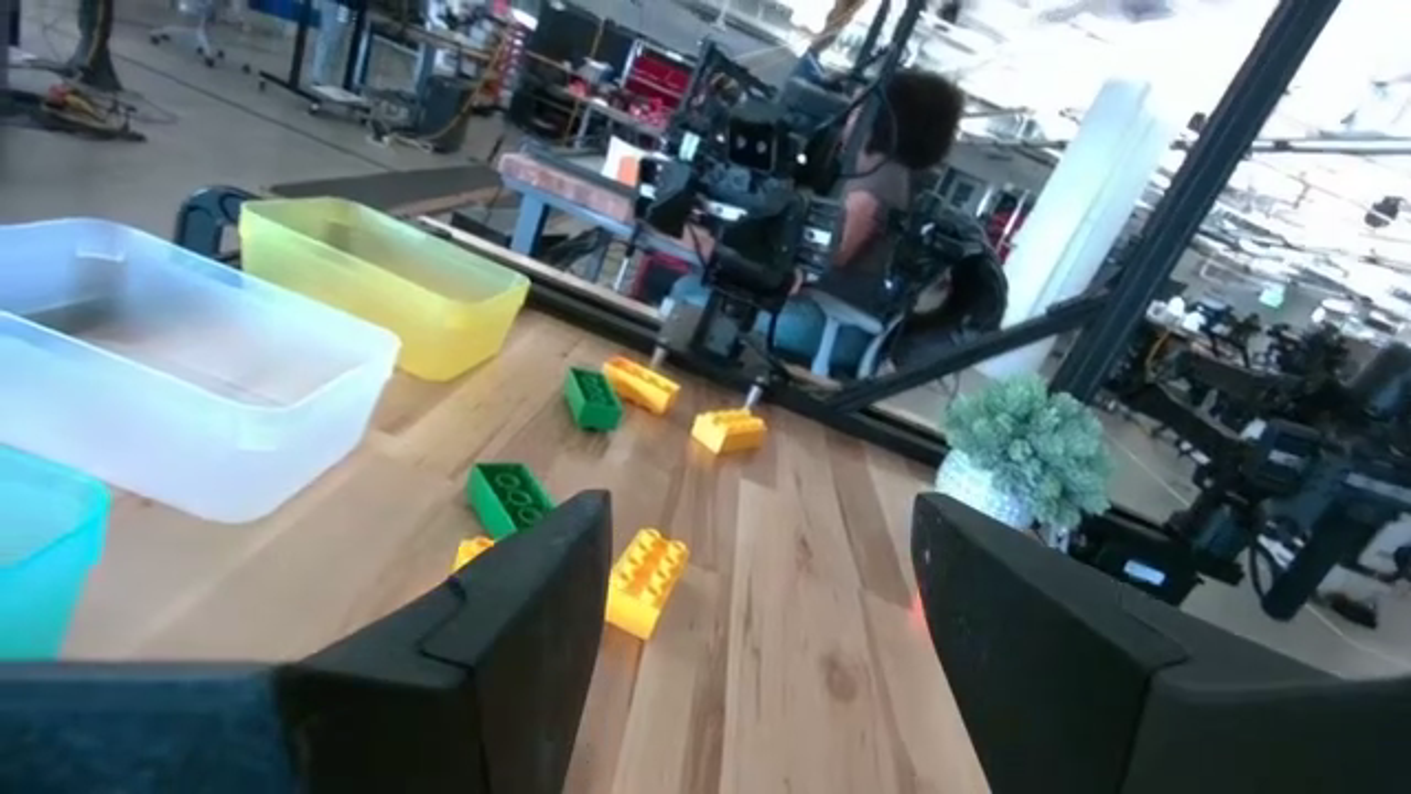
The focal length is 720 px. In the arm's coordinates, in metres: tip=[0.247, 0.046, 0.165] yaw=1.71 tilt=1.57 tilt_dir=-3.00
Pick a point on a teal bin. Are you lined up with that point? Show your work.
Teal bin: pixel (51, 497)
Where the gripper would land if lowered vertically: below the picture
Gap right in the picture ≈ -0.188 m
Gap up in the picture ≈ 0.103 m
Picture right, in the arm's axes = (cos(yaw), sin(yaw)) = (cos(1.71), sin(1.71)) = (-0.139, 0.990)
Picture up, in the arm's axes = (-sin(yaw), cos(yaw)) = (-0.990, -0.139)
Move = gap right × picture right + gap up × picture up = -0.188 × (-0.139, 0.990) + 0.103 × (-0.990, -0.139) = (-0.076, -0.200) m
Target = tip + move = (0.247, 0.046) + (-0.076, -0.200) = (0.171, -0.154) m
Distance to move = √((-0.076)² + (-0.200)²) = 0.214 m
Lined up (within 0.02 m)? 0.214 ≥ 0.02, so no
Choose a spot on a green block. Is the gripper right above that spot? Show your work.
Green block: pixel (508, 495)
Where the gripper would land if lowered vertically: below the picture
Gap right in the picture ≈ -0.069 m
Gap up in the picture ≈ 0.253 m
Picture right, in the arm's axes = (cos(yaw), sin(yaw)) = (cos(1.71), sin(1.71)) = (-0.139, 0.990)
Picture up, in the arm's axes = (-sin(yaw), cos(yaw)) = (-0.990, -0.139)
Move = gap right × picture right + gap up × picture up = -0.069 × (-0.139, 0.990) + 0.253 × (-0.990, -0.139) = (-0.241, -0.103) m
Target = tip + move = (0.247, 0.046) + (-0.241, -0.103) = (0.006, -0.057) m
Distance to move = √((-0.241)² + (-0.103)²) = 0.262 m
Lined up (within 0.02 m)? 0.262 ≥ 0.02, so no
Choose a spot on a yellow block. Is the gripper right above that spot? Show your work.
Yellow block: pixel (649, 570)
Where the gripper would land if lowered vertically: below the picture
Gap right in the picture ≈ 0.016 m
Gap up in the picture ≈ 0.226 m
Picture right, in the arm's axes = (cos(yaw), sin(yaw)) = (cos(1.71), sin(1.71)) = (-0.139, 0.990)
Picture up, in the arm's axes = (-sin(yaw), cos(yaw)) = (-0.990, -0.139)
Move = gap right × picture right + gap up × picture up = 0.016 × (-0.139, 0.990) + 0.226 × (-0.990, -0.139) = (-0.226, -0.016) m
Target = tip + move = (0.247, 0.046) + (-0.226, -0.016) = (0.021, 0.030) m
Distance to move = √((-0.226)² + (-0.016)²) = 0.227 m
Lined up (within 0.02 m)? 0.227 ≥ 0.02, so no
